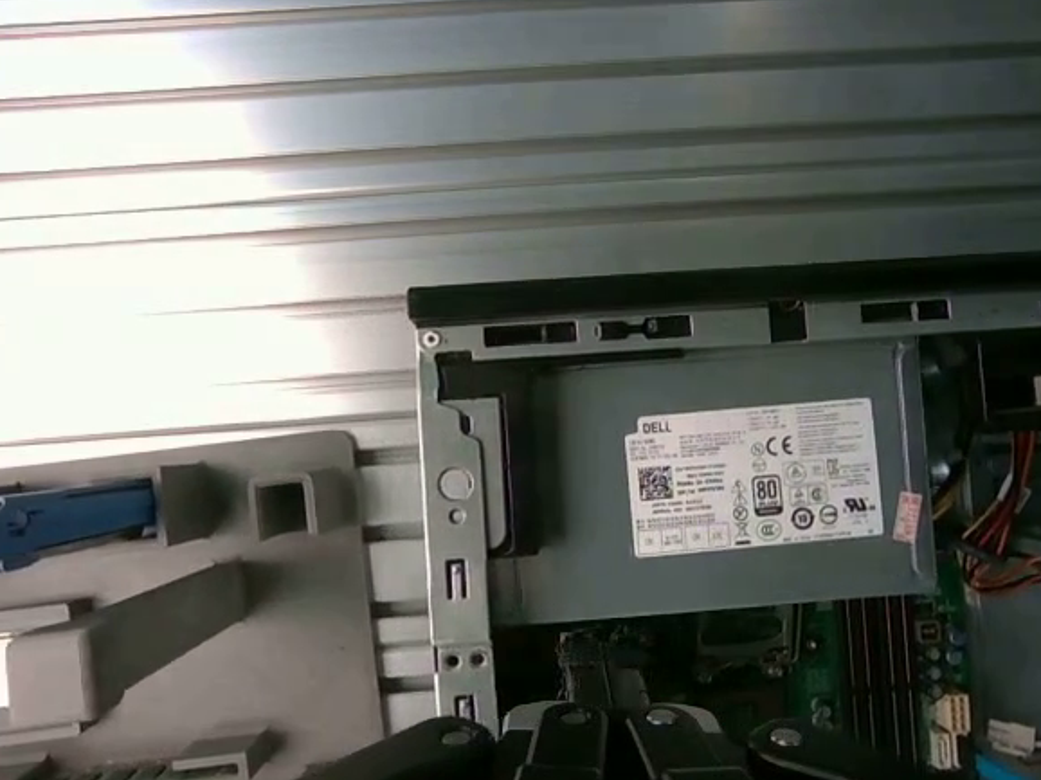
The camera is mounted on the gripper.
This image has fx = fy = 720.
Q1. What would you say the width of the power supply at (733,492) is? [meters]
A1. 0.078 m or so.

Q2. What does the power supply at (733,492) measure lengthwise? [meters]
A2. Somewhere around 0.121 m.

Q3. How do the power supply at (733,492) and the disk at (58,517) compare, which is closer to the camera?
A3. I'd say the power supply.

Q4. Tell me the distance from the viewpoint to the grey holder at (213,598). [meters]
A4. 0.327 m from the camera.

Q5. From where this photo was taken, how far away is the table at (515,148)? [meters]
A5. That's 0.378 m.

